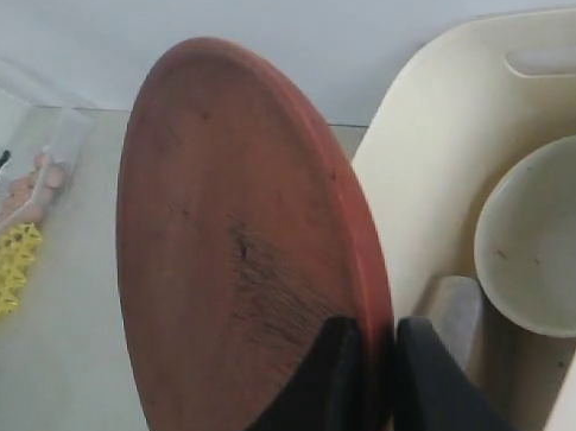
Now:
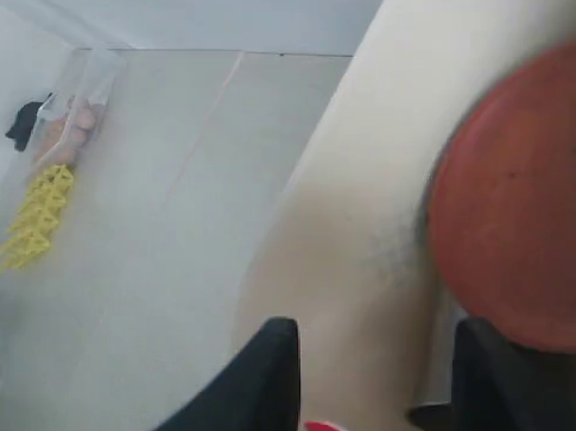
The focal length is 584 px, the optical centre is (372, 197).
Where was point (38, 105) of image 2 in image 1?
[0, 162]
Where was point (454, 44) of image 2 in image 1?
[432, 129]
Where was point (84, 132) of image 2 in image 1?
[53, 191]
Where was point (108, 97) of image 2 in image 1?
[77, 157]
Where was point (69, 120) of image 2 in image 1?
[40, 179]
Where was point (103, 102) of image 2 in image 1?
[71, 162]
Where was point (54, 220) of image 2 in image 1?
[22, 278]
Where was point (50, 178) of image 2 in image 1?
[17, 237]
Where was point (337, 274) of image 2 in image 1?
hidden
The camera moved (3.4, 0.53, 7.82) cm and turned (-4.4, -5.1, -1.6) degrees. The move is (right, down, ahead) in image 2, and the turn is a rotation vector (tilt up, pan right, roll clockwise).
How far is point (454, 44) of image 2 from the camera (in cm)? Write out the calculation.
Same point in image 1: (432, 129)
Lens distortion: small
With the camera's turn undone = (432, 129) rotated by (4.4, 5.1, 1.6) degrees = (489, 84)
Parallax in y = 84 - 44 = 40 px
Pixels from centre = 84 - 197 = -113 px
Depth = (focal length * move down - pixels from centre * move ahead) / parallax = (584 * 0.53 - (-113) * 7.82) / 40 = (309.52 - (-883.66)) / 40 = 1193.18 / 40 = 29.8 cm
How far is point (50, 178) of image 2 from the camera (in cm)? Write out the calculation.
Same point in image 1: (17, 237)
Lens distortion: small
With the camera's turn undone = (17, 237) rotated by (4.4, 5.1, 1.6) degrees = (85, 183)
Parallax in x = 85 - 50 = 35 px
Pixels from centre = 85 - 372 = -287 px
Depth = (focal length * move right - pixels from centre * move ahead) / parallax = (584 * 3.4 - (-287) * 7.82) / 35 = (1985.6 - (-2244.34)) / 35 = 4229.94 / 35 = 120.9 cm
